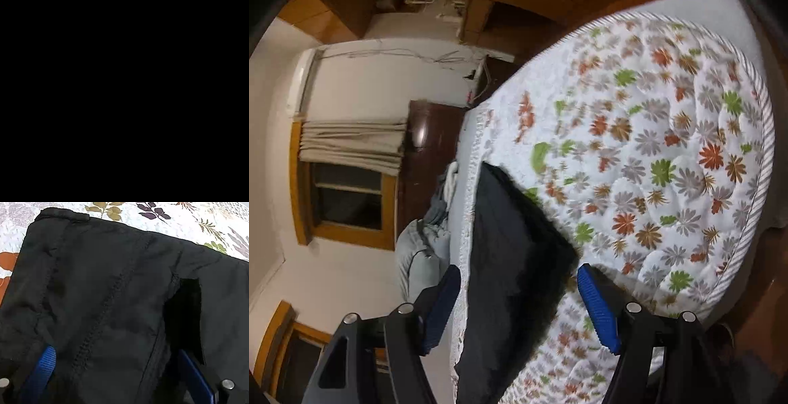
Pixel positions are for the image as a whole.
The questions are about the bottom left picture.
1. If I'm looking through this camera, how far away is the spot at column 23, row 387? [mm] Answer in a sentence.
Along the camera's viewing axis, the spot at column 23, row 387 is 65 millimeters out.
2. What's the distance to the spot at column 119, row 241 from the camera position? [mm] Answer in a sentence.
The picture puts the spot at column 119, row 241 at a depth of 131 millimeters.
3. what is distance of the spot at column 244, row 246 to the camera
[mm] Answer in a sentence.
The spot at column 244, row 246 lies at roughly 305 millimeters from the camera.
